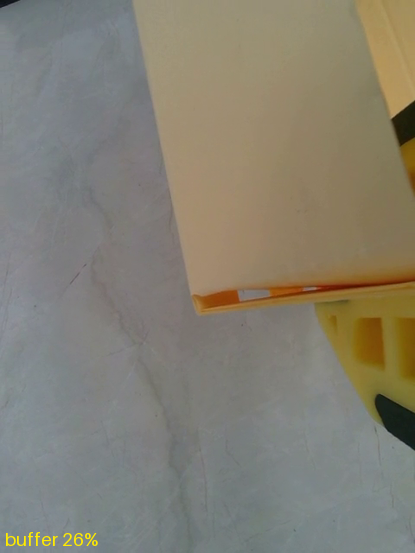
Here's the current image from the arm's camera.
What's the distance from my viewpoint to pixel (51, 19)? Along the camera's viewing axis, pixel (51, 19) is 0.317 meters out.
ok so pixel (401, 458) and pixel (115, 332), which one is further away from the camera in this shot Between pixel (401, 458) and pixel (115, 332), the one lying at greater depth is pixel (115, 332).
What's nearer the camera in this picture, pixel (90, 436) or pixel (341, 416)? Comparing pixel (90, 436) and pixel (341, 416), the smaller distance from the camera belongs to pixel (341, 416).
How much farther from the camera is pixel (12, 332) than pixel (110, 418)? Compared with pixel (110, 418), pixel (12, 332) is farther from the lens by 0.032 meters.
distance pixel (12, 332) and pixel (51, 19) The actual distance between pixel (12, 332) and pixel (51, 19) is close to 0.295 meters.
